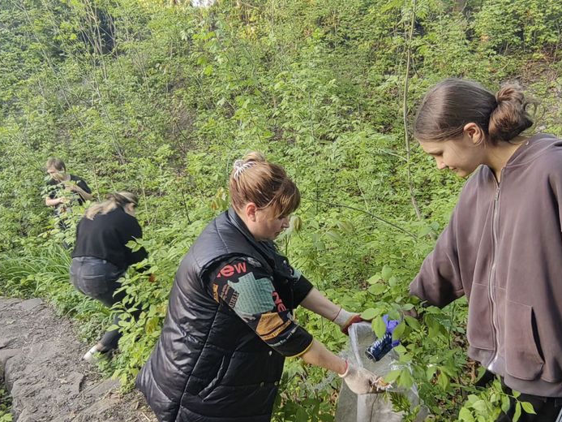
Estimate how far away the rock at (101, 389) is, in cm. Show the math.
Edge pixels: (84, 396), (118, 381)
Real span ≈ 35.1 cm
Span in pixels = √((118 - 84)² + (396 - 381)²) = 37 px
Focal length ≈ 390 px
Distance from the camera = focal length · real span / span in pixels = 390 · 35.1 / 37 = 370.0 cm
